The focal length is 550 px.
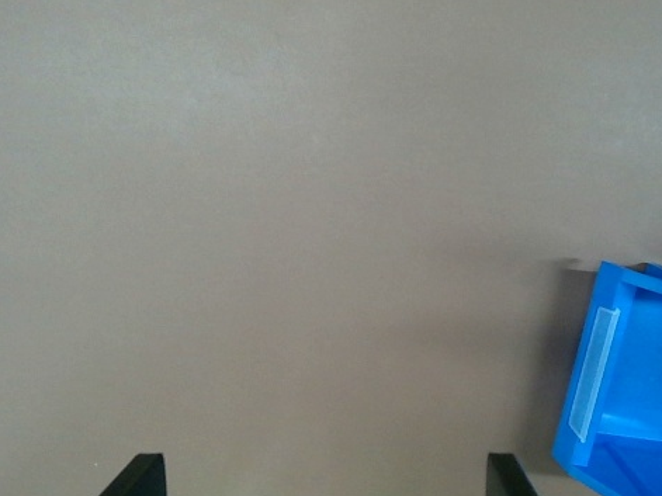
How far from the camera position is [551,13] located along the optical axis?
58.0cm

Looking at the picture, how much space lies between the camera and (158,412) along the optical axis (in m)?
0.703

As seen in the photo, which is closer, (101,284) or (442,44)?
(442,44)

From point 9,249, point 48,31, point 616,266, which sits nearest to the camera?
point 616,266

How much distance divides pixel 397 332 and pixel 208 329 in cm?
23.2

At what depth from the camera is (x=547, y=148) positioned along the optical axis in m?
0.604

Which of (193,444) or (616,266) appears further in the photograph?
(193,444)

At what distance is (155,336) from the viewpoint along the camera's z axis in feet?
2.247

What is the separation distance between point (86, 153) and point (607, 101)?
23.28 inches

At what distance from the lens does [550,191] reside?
61.2 cm

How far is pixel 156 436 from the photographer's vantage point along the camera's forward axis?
27.95 inches

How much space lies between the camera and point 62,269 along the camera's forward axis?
67.9cm

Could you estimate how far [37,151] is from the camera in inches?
25.81

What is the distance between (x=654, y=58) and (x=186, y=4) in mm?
508

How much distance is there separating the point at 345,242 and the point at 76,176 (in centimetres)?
32.3

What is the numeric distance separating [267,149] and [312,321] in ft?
0.685

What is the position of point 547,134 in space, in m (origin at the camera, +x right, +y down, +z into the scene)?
(0.241, -0.127, 0.602)

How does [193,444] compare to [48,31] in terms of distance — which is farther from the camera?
[193,444]

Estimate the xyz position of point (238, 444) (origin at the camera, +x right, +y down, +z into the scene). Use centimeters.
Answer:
(-12.1, 25.7, 70.2)

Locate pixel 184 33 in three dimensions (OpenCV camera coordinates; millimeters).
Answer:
(-159, -234, 618)

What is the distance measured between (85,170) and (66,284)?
14.3 centimetres

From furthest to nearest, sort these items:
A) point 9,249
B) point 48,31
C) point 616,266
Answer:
point 9,249, point 48,31, point 616,266

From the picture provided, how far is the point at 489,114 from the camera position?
1.980ft
